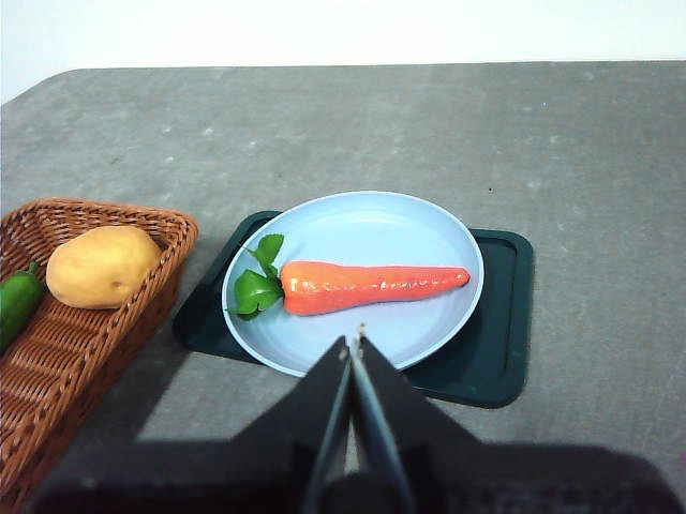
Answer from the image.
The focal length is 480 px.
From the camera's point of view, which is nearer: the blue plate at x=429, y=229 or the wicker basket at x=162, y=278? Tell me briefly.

Should be the wicker basket.

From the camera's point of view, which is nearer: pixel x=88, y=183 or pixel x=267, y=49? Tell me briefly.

Should be pixel x=88, y=183.

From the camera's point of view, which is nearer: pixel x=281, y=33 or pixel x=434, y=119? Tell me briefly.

Should be pixel x=434, y=119.

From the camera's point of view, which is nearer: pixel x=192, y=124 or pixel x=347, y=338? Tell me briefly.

Should be pixel x=347, y=338.

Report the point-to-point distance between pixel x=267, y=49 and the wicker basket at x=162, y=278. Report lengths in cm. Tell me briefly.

52.9 centimetres or so.

